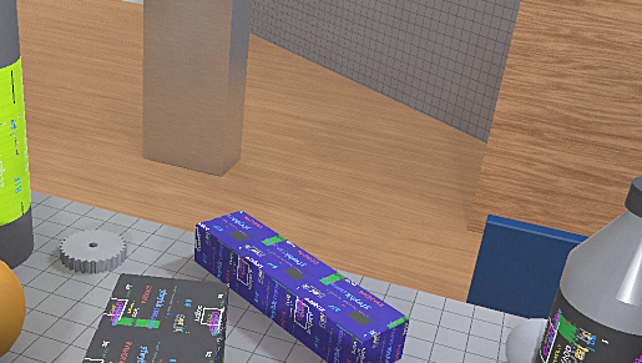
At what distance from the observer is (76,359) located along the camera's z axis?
469 mm

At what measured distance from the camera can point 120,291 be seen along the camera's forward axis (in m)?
0.41

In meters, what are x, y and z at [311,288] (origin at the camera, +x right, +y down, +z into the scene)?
(-0.007, 0.074, 0.514)

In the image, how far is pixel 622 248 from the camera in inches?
15.47

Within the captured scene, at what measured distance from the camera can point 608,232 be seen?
40.4cm

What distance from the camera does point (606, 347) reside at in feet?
1.31

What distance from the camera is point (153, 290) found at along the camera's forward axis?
1.367 ft

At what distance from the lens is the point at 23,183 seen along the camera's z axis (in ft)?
1.78

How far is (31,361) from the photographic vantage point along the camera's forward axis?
462mm

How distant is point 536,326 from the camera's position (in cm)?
49.4
